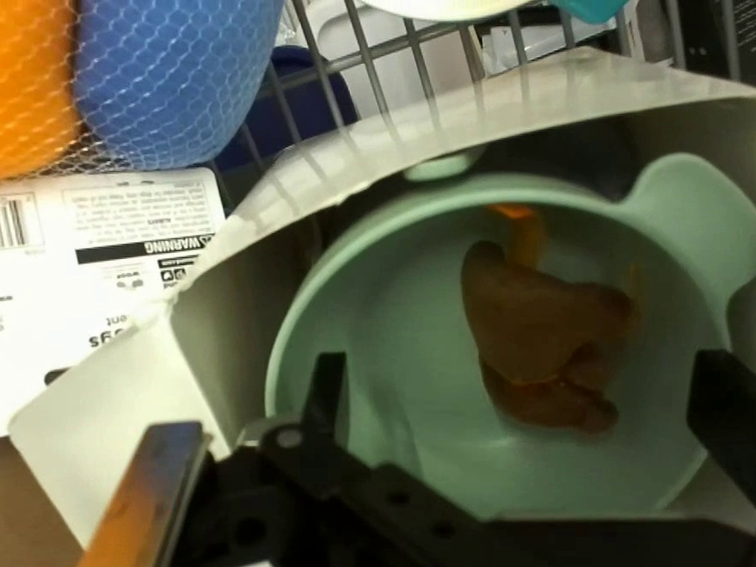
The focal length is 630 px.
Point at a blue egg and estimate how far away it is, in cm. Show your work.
Position in the image: (171, 61)
Endpoints: (74, 84), (259, 84)
Size in the image = 259 - 74 = 185 px
Actual size ≈ 5.4 cm
Distance = focal length · actual size / size in the image = 630 · 5.4 / 185 = 18.4 cm
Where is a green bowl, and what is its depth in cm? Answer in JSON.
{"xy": [378, 306], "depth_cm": 19.8}
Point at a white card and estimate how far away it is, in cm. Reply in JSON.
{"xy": [10, 269], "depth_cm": 19.0}
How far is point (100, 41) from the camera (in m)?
0.17
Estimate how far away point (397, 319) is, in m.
0.20
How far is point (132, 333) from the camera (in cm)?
15.4
